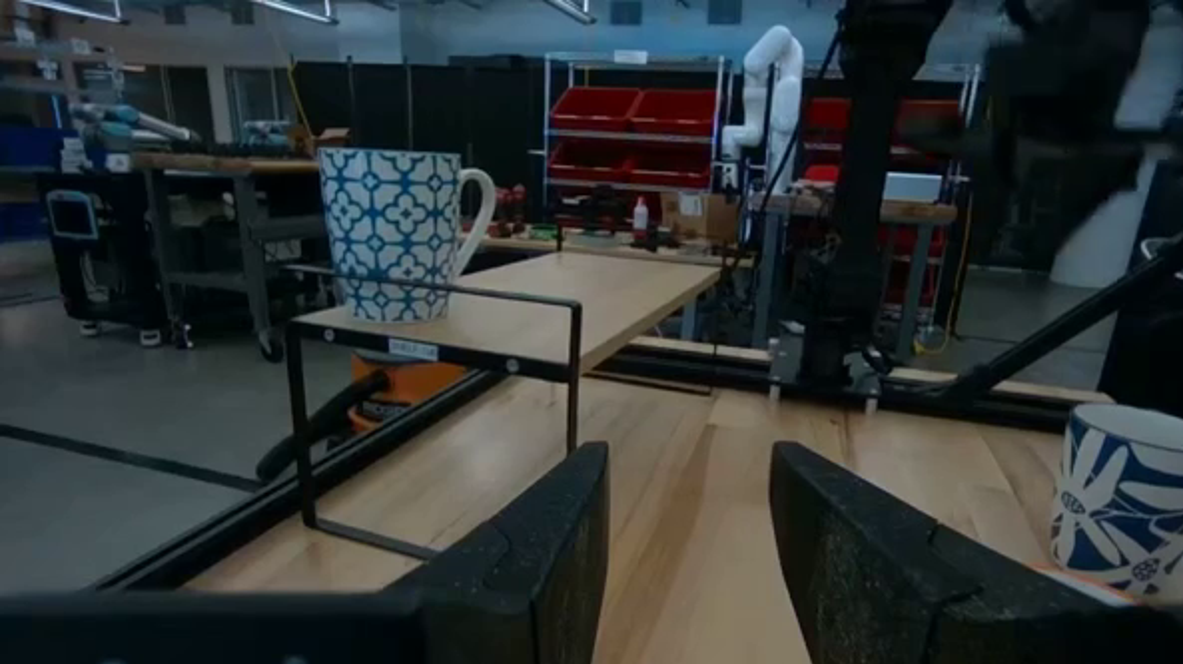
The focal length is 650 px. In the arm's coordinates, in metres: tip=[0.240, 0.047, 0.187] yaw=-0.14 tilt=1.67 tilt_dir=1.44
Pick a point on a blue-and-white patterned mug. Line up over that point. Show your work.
Blue-and-white patterned mug: at (392, 190)
Spot straight below the gripper: below the image
Gap right in the image ≈ -0.163 m
Gap up in the image ≈ 0.293 m
Image right, in the arm's axes = (cos(yaw), sin(yaw)) = (cos(-0.14), sin(-0.14)) = (0.990, -0.140)
Image up, in the arm's axes = (-sin(yaw), cos(yaw)) = (0.140, 0.990)
Move = gap right · image right + gap up · image up = -0.163 · (0.990, -0.140) + 0.293 · (0.140, 0.990) = (-0.120, 0.313) m
Target = tip + move = (0.240, 0.047) + (-0.120, 0.313) = (0.120, 0.360) m
Length of the move = √((-0.120)² + 0.313²) = 0.335 m
Lined up before the move (within 0.02 m)? 0.335 ≥ 0.02, so no
